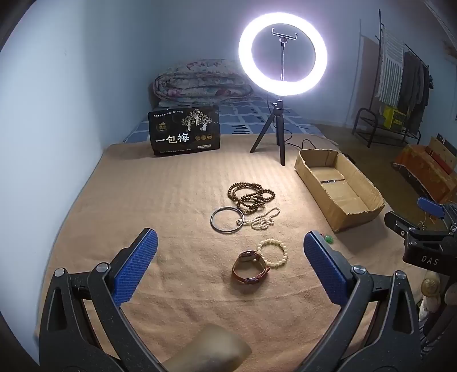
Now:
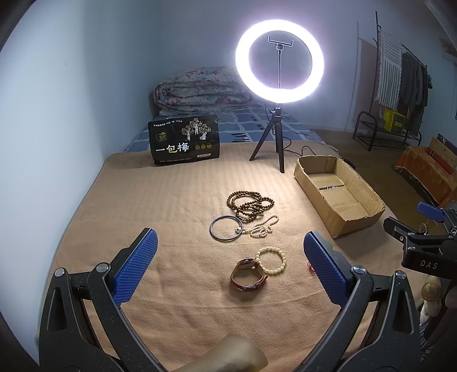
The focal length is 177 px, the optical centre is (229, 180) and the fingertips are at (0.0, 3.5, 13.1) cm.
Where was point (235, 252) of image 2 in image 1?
[236, 244]
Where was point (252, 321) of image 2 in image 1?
[254, 314]
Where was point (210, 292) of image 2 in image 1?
[211, 285]
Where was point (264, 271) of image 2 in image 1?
[265, 264]
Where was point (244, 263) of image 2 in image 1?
[246, 255]
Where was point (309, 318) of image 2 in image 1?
[310, 312]
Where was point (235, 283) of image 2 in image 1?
[236, 276]
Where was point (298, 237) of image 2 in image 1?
[299, 230]
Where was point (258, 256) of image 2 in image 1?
[259, 248]
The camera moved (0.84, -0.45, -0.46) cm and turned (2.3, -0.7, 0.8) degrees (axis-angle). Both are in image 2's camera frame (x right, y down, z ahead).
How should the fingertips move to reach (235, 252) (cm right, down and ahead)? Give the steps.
In image 1: (236, 244)
Lens distortion: small
Corrected for the turn = (236, 244) rotated by (-2.3, 0.7, -0.8) degrees = (239, 252)
Disparity in x = 239 - 235 = 4 px, too small to triangulate
Estimated depth: about 31.7 cm
Right of the camera: about 1.2 cm
Down from the camera: about 13.8 cm
Offset = (right, down, depth) - fingertips = (1.2, 13.8, 31.7) - (0.0, 3.5, 13.1) = (1.2, 10.3, 18.6) cm
Between the fingers? no
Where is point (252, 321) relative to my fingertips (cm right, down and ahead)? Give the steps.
In image 1: (254, 314)
Lens distortion: too large to triangulate
Estimated depth: about 20.9 cm
Right of the camera: about 3.6 cm
Down from the camera: about 22.1 cm
Offset = (right, down, depth) - fingertips = (3.6, 22.1, 20.9) - (0.0, 3.5, 13.1) = (3.6, 18.6, 7.8) cm
Between the fingers? no
